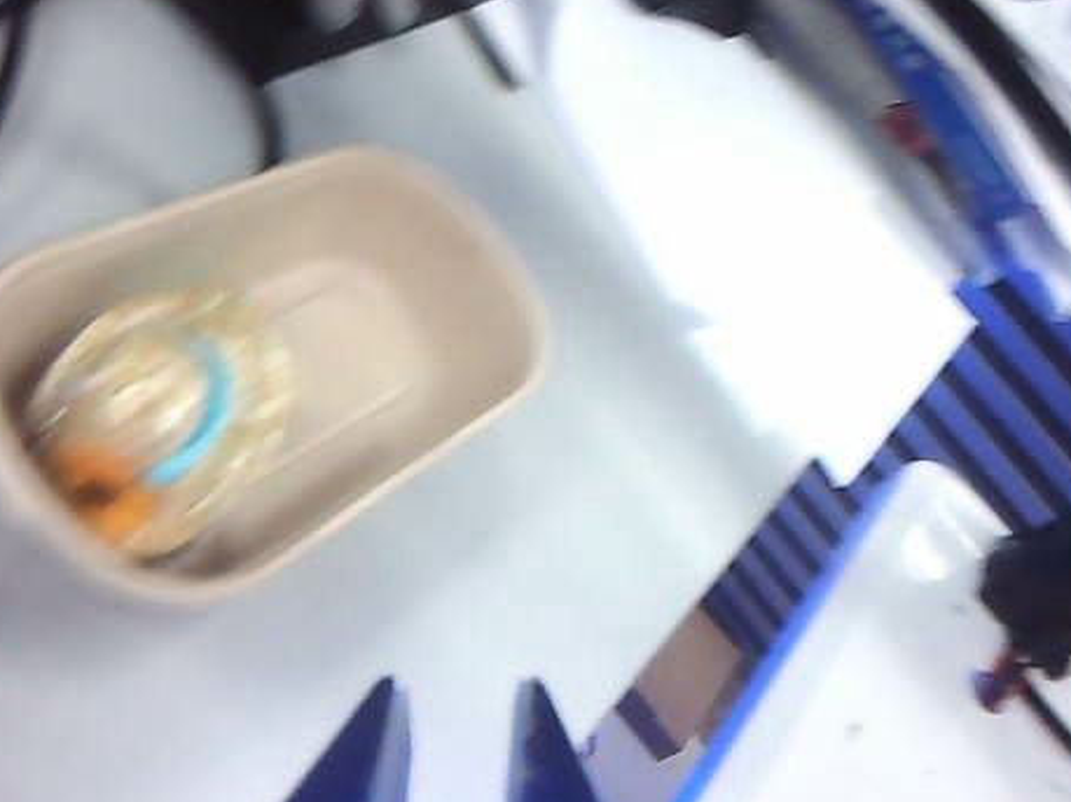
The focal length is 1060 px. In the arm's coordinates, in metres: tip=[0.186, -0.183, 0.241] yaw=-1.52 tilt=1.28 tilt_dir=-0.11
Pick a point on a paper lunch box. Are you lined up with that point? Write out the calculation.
Paper lunch box: pixel (478, 316)
Spot straight below the gripper: below the image
Error right in the image ≈ 0.075 m
Error up in the image ≈ 0.214 m
Image right, in the arm's axes = (cos(yaw), sin(yaw)) = (cos(-1.52), sin(-1.52)) = (0.051, -0.999)
Image up, in the arm's axes = (-sin(yaw), cos(yaw)) = (0.999, 0.051)
Move = error right × image right + error up × image up = 0.075 × (0.051, -0.999) + 0.214 × (0.999, 0.051) = (0.218, -0.064) m
Goal = tip + move = (0.186, -0.183) + (0.218, -0.064) = (0.404, -0.247) m
Distance to move = √(0.218² + (-0.064)²) = 0.227 m
Lined up (within 0.02 m)? 0.227 ≥ 0.02, so no
